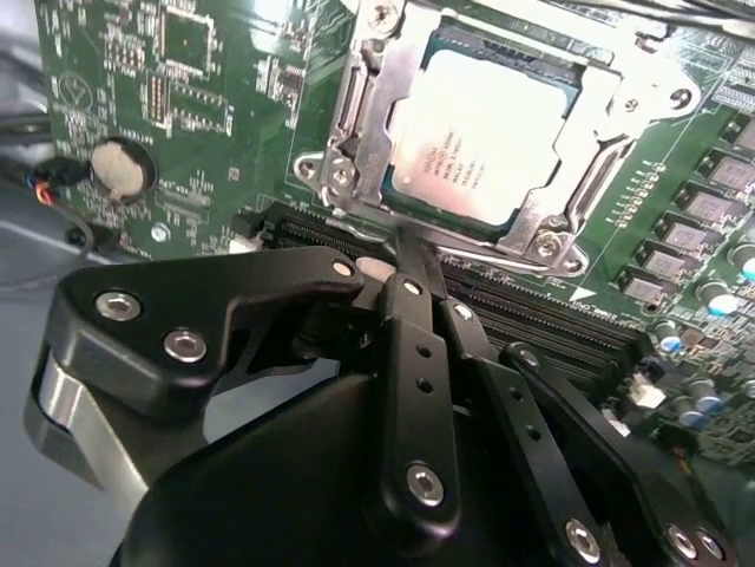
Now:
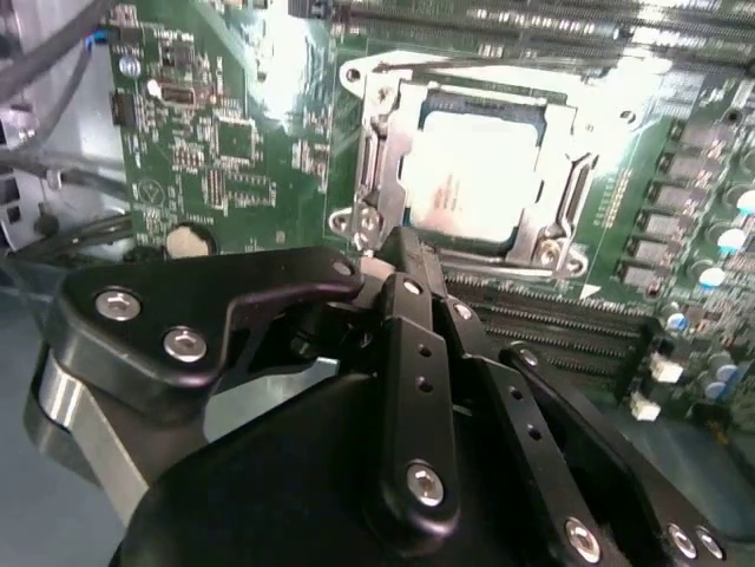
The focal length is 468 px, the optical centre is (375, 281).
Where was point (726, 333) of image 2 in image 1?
[717, 362]
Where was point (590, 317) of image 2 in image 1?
[576, 322]
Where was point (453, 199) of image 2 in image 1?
[448, 164]
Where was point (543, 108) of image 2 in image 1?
[581, 68]
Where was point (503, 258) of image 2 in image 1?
[493, 243]
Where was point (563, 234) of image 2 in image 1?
[569, 227]
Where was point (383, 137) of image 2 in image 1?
[375, 71]
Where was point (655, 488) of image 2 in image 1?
on the gripper
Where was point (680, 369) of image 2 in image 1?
[662, 395]
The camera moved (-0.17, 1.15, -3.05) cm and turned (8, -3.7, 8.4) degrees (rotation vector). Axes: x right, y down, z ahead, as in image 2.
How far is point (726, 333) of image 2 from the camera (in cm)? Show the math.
Same point in image 1: (717, 362)
Lens distortion: small
Corrected for the turn = (717, 362) rotated by (-8, 3.7, -8.4) degrees = (790, 379)
Parallax in x = 790 - 726 = 64 px
Pixels from centre = 790 - 375 = 415 px
Depth = (focal length · move right - pixels from centre · move ahead) / parallax = (468 · (-0.17) - 415 · (-3.05)) / 64 = (-79.56 - (-1265.75)) / 64 = 1186.19 / 64 = 18.5 cm
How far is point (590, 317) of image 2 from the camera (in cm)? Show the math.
Same point in image 1: (576, 322)
Lens distortion: small
Corrected for the turn = (576, 322) rotated by (-8, 3.7, -8.4) degrees = (626, 357)
Parallax in y = 357 - 317 = 40 px
Pixels from centre = 357 - 281 = 76 px
Depth = (focal length · move down - pixels from centre · move ahead) / parallax = (468 · 1.15 - 76 · (-3.05)) / 40 = (538.2 - (-231.8)) / 40 = 770 / 40 = 19.2 cm
